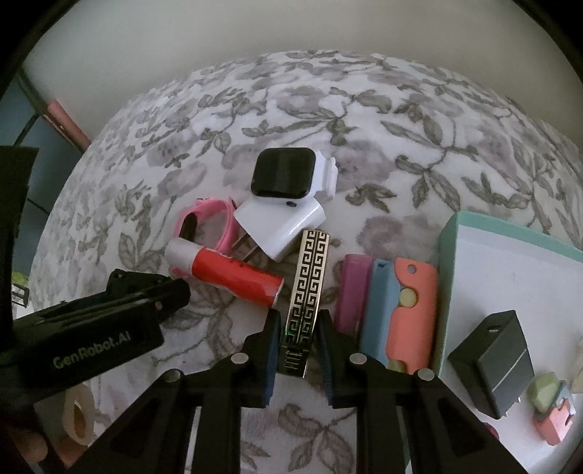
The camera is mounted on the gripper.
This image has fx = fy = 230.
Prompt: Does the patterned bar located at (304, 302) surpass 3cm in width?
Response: nope

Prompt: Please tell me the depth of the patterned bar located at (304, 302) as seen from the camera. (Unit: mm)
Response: 113mm or so.

